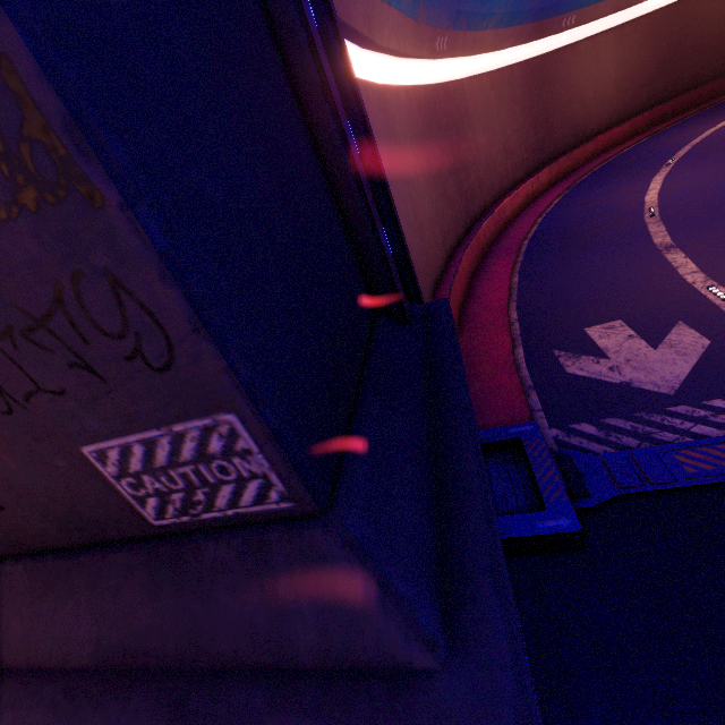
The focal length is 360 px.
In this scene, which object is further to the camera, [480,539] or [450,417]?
[450,417]

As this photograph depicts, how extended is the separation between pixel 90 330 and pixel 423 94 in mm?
16500

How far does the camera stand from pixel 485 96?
19688 millimetres

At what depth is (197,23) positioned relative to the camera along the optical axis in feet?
5.65

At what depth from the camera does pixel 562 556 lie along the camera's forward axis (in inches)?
219

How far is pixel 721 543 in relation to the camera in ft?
16.4

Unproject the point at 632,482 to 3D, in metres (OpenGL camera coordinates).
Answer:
(4.53, -2.00, -6.07)

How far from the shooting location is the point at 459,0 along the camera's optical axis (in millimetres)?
14500

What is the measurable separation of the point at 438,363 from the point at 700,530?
506 cm

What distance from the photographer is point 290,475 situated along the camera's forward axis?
5.42 feet

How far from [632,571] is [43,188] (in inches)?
280

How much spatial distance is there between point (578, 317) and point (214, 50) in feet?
37.8

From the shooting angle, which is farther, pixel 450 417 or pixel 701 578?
pixel 701 578

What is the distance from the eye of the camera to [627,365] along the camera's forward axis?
8477 mm

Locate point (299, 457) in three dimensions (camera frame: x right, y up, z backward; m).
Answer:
(-0.28, -0.43, -1.63)

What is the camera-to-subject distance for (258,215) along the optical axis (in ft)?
6.01

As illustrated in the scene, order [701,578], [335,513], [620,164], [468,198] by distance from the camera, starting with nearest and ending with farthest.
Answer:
1. [335,513]
2. [701,578]
3. [468,198]
4. [620,164]

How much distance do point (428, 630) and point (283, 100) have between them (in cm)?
338

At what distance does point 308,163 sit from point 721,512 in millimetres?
7243

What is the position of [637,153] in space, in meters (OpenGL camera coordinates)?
(18.83, 14.32, -24.84)

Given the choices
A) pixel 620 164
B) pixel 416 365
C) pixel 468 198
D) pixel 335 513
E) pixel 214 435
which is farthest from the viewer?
pixel 620 164

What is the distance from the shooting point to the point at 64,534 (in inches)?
86.2

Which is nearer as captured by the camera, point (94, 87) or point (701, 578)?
point (94, 87)
